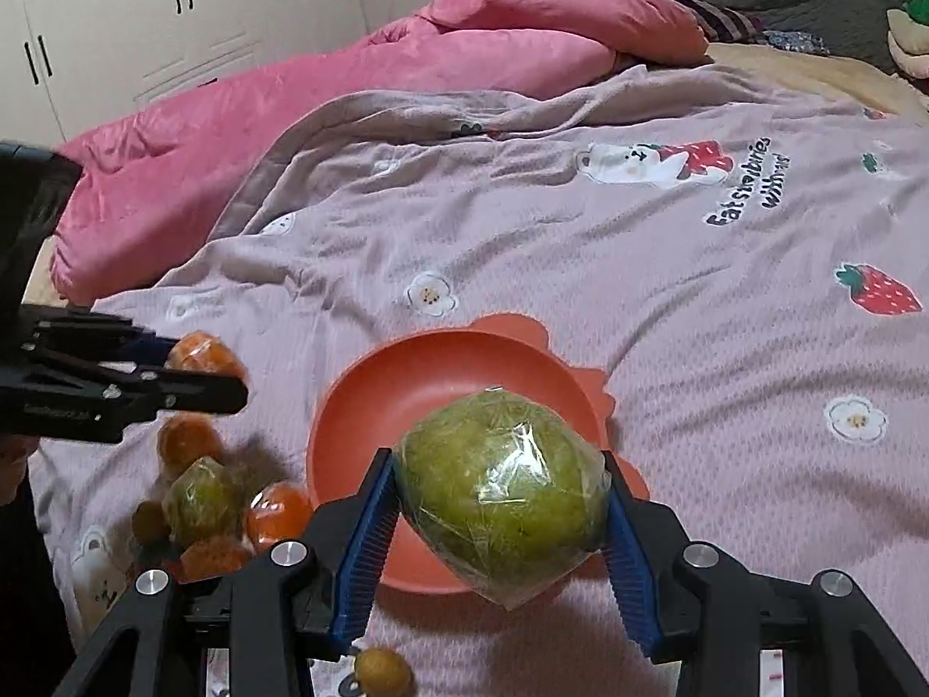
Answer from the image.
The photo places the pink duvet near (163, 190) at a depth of 429 mm.
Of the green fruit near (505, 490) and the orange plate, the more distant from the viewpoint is the orange plate.
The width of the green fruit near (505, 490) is 39 mm.
